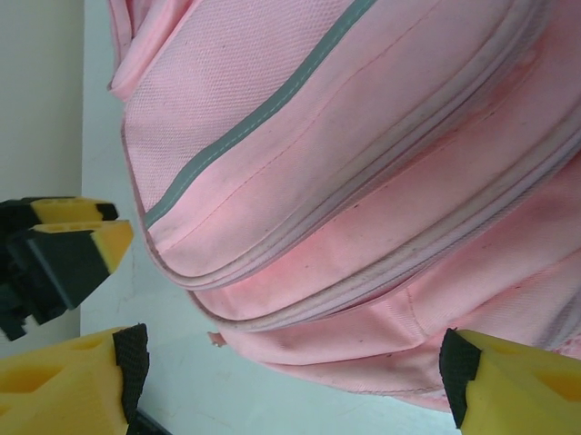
the point at <45, 90> vs the point at <365, 367>, which is further away
Looks like the point at <45, 90>.

Would you say the point at <486, 43> is behind the point at <472, 367>, depth-wise, from the camera's view? True or false?
true

depth of the point at <485, 180>
No need to be exact.
About 0.13 m.

ok so the point at <449, 93> and the point at <151, 353>, which one is further away from the camera in this shot
It's the point at <151, 353>.

What is the true 3D distance from the point at <449, 93> to the point at <151, 353>? No need to be exact.
Roughly 0.47 m.

